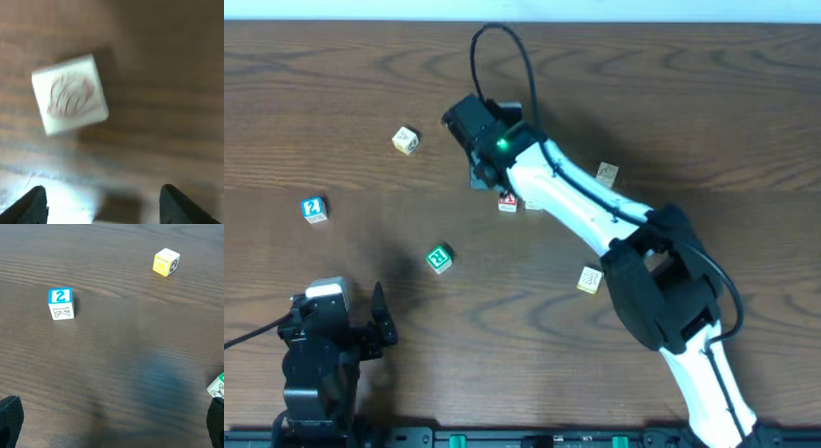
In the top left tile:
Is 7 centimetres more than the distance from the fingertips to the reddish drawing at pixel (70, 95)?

yes

